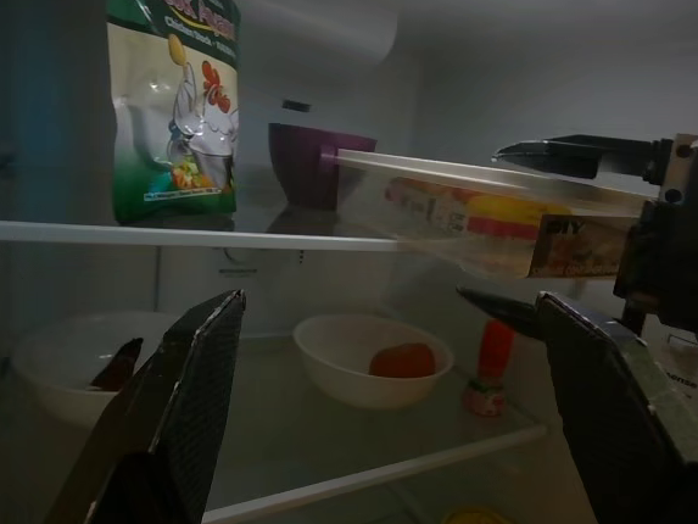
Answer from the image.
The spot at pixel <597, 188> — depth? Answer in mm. The camera depth at the spot at pixel <597, 188> is 232 mm.
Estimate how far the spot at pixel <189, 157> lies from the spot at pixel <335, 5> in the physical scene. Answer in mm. Between the spot at pixel <335, 5> and the spot at pixel <189, 157>, the distance is 235 mm.
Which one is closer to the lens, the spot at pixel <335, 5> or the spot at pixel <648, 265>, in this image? Between the spot at pixel <335, 5> and the spot at pixel <648, 265>, the one that comes first in depth is the spot at pixel <648, 265>.
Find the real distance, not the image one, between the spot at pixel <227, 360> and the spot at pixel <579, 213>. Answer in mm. Straight-line distance, the spot at pixel <227, 360> to the spot at pixel <579, 213>: 211 mm.
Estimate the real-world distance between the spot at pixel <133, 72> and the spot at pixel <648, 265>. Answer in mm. Straight-line distance, the spot at pixel <133, 72> to the spot at pixel <648, 265>: 254 mm.
